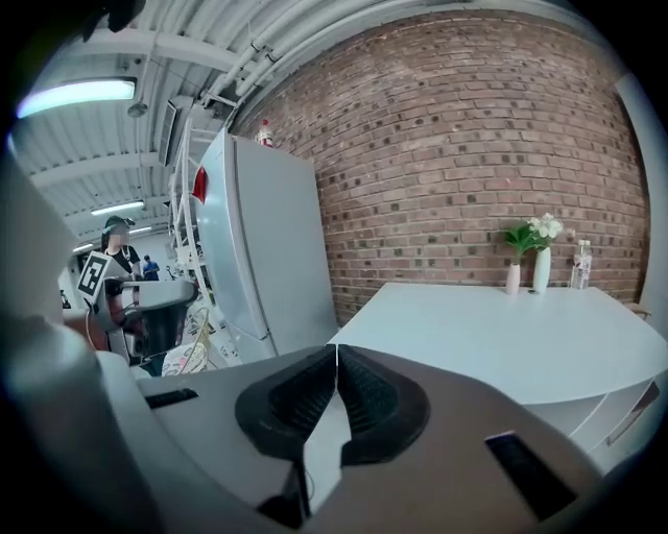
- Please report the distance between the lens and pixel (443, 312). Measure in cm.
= 51.1
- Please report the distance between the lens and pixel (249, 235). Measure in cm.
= 56.2
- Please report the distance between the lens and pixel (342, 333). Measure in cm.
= 50.2
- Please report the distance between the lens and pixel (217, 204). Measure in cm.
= 51.4
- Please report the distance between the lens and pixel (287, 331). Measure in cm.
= 72.4
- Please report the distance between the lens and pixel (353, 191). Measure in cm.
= 86.8
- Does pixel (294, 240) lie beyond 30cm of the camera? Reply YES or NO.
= YES
